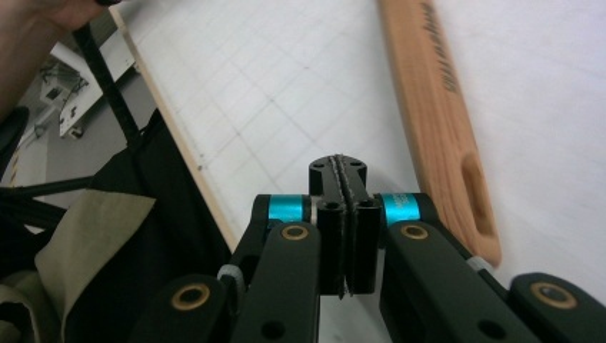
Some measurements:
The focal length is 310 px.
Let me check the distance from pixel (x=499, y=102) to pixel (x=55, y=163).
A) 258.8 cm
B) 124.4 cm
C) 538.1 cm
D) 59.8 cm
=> A) 258.8 cm
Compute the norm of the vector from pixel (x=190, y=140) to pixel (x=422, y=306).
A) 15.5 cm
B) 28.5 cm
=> A) 15.5 cm
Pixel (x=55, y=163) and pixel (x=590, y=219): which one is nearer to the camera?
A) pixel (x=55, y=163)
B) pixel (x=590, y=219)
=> B) pixel (x=590, y=219)
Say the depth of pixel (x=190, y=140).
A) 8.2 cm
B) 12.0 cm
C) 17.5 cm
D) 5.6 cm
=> C) 17.5 cm
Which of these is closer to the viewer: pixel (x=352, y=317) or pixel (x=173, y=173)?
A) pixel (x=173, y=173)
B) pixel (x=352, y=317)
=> B) pixel (x=352, y=317)
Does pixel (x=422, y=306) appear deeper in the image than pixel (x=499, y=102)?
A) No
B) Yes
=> A) No
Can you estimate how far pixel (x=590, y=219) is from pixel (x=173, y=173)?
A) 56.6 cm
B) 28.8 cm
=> B) 28.8 cm
